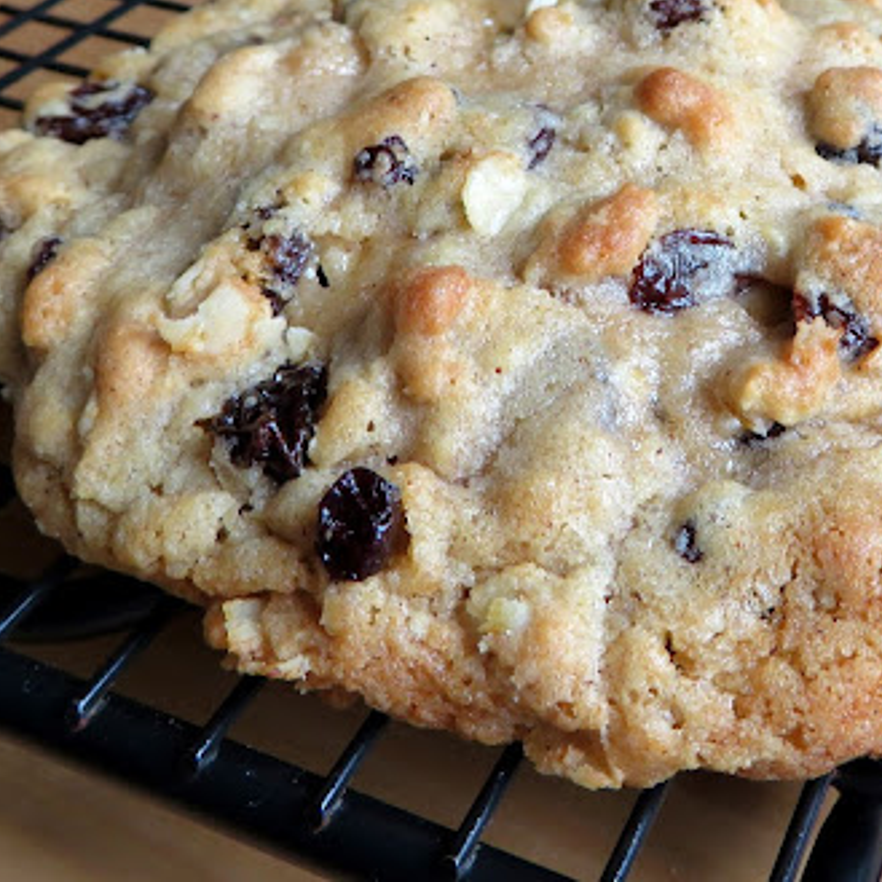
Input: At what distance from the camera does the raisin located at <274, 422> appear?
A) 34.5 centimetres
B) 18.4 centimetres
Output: B) 18.4 centimetres
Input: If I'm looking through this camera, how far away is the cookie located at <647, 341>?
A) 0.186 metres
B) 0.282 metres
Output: A) 0.186 metres
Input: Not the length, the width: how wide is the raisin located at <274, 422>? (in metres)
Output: 0.007 metres
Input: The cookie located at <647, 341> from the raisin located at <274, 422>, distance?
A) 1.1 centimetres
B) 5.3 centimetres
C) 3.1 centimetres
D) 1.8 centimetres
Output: C) 3.1 centimetres
